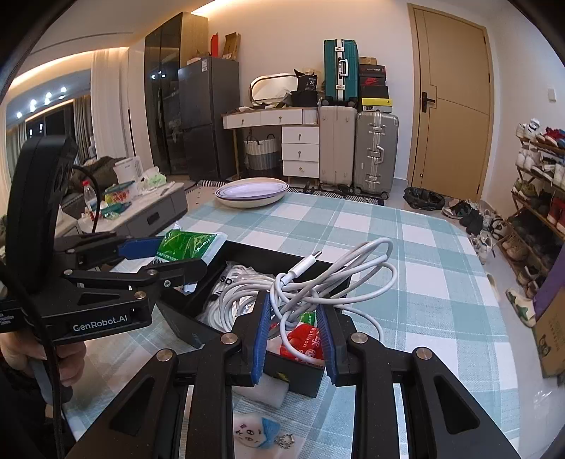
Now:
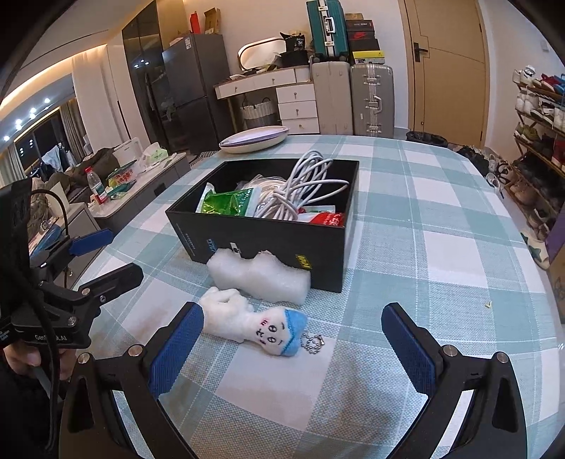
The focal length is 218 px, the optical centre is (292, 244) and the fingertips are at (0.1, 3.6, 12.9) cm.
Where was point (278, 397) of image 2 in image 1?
out of view
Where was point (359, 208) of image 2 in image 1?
[346, 302]
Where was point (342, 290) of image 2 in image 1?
[316, 395]
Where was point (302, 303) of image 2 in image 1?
[279, 406]
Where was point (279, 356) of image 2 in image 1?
[254, 447]
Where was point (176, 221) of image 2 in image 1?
[163, 308]
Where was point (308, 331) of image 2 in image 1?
[281, 430]
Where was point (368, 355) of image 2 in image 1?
[332, 454]
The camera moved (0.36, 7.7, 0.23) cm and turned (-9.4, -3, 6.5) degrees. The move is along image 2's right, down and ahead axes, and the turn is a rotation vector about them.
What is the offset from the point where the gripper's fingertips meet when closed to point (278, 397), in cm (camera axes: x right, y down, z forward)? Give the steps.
Same point in image 1: out of view, so can't triangulate
Estimated depth: about 13.9 cm
Right of the camera: about -1.1 cm
Down from the camera: about 12.0 cm
From the fingertips = (right, down, depth) - fingertips = (-1.1, 12.0, 13.9) - (0.1, 3.6, 12.9) = (-1.2, 8.4, 1.0) cm
Would closing now pinch that exact spot? no
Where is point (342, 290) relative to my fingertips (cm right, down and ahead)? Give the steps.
Same point in image 1: (316, 395)
Lens distortion: too large to triangulate
Estimated depth: about 20.7 cm
Right of the camera: about 4.9 cm
Down from the camera: about 4.5 cm
From the fingertips = (right, down, depth) - fingertips = (4.9, 4.5, 20.7) - (0.1, 3.6, 12.9) = (4.8, 0.9, 7.8) cm
Would closing now pinch that exact spot? no
